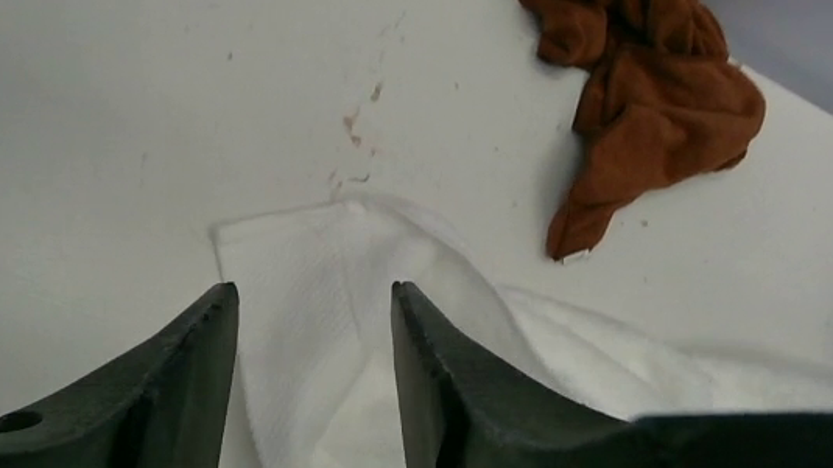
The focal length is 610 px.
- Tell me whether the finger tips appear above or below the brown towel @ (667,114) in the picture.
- The finger tips appear below the brown towel @ (667,114) in the picture.
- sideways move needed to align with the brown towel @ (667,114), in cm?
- From here, 26.7cm right.
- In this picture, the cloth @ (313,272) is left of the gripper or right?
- I'd say left.
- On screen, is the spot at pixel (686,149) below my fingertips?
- No.
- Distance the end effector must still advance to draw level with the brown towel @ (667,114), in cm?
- Around 28.7cm to go.
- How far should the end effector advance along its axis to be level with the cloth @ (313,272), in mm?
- 143mm along the approach axis.
